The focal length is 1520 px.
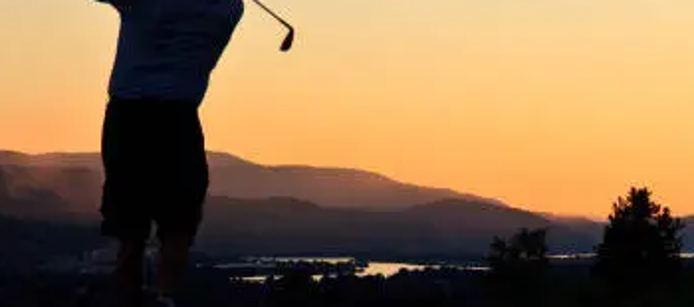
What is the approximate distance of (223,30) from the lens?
38.0 feet

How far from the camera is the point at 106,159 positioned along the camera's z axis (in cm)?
1122

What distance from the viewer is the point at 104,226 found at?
11.2 m

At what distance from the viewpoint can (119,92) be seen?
437 inches

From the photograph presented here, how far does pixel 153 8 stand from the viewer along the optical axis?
11123 mm

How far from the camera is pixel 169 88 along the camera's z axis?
36.5 feet

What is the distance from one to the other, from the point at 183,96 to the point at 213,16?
2.18 ft

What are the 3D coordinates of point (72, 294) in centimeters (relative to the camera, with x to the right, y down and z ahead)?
(-673, 345, 3754)

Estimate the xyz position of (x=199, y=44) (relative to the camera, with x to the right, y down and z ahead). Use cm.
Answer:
(-110, -81, 1134)

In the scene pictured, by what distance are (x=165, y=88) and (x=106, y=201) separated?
0.95 metres

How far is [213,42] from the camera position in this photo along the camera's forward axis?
11496mm

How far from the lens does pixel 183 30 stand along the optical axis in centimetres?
1122

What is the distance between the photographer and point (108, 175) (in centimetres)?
1126

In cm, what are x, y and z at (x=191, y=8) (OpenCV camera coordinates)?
(-115, -107, 1124)
